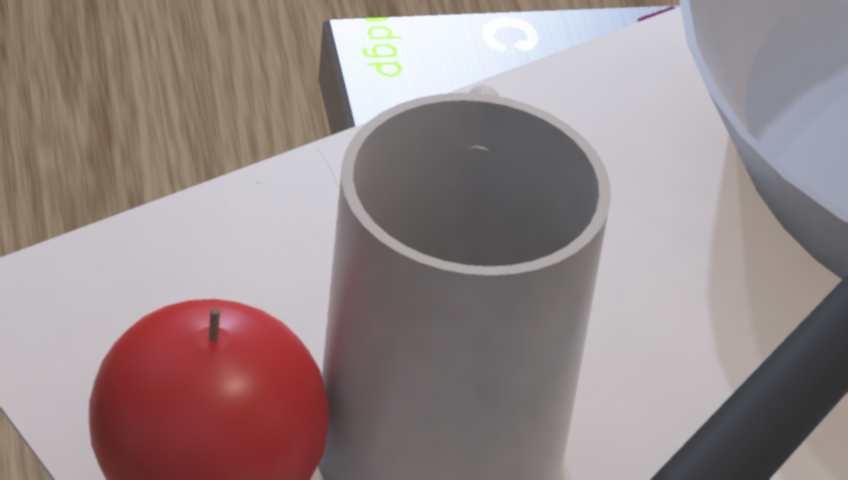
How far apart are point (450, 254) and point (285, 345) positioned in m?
0.064

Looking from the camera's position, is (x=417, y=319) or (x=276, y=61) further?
(x=276, y=61)

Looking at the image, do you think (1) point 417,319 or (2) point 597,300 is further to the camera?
(2) point 597,300

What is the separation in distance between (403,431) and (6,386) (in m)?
0.124

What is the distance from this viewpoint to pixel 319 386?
769mm

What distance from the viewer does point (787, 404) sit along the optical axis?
75.5 cm

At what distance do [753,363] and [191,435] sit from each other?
18.7 centimetres

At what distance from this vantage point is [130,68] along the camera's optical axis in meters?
2.095

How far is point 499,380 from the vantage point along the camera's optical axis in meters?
0.747

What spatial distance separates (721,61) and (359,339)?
0.694ft

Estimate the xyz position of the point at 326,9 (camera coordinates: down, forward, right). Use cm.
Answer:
(-16.9, 216.3, -7.2)

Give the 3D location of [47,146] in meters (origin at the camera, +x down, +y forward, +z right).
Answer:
(-0.064, 2.027, -0.259)

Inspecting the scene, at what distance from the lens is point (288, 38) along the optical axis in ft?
7.004

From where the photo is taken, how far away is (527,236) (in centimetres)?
79.3

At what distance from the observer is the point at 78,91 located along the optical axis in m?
2.072

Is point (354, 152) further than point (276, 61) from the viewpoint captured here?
No

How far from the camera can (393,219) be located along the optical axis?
78.9 centimetres
